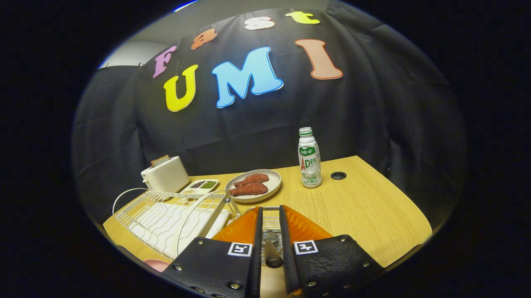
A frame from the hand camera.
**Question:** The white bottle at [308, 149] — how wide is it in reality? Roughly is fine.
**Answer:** 6 cm

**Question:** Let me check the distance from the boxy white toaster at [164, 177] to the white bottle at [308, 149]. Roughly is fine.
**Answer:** 58 cm

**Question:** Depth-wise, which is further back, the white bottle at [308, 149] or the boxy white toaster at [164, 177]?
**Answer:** the boxy white toaster

